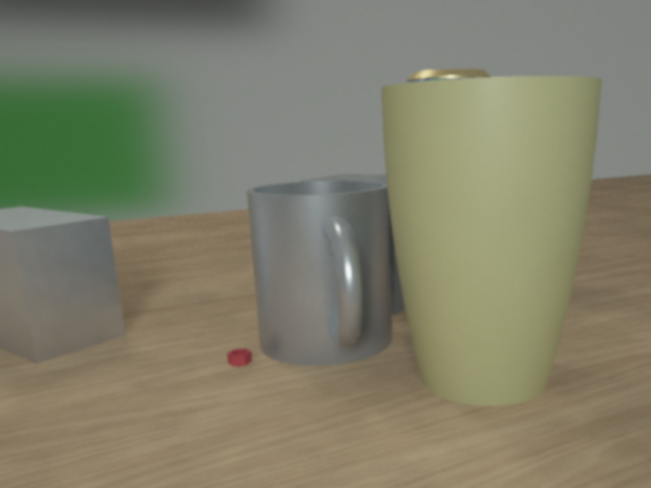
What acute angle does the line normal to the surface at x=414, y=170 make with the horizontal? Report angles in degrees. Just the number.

3

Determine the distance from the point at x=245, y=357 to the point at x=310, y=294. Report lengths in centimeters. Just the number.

4.3

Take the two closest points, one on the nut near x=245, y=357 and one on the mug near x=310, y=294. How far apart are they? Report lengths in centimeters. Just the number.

0.8

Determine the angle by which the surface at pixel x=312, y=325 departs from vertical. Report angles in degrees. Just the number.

0

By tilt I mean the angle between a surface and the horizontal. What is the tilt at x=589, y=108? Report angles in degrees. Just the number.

88

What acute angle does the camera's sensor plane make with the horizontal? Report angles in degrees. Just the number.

79

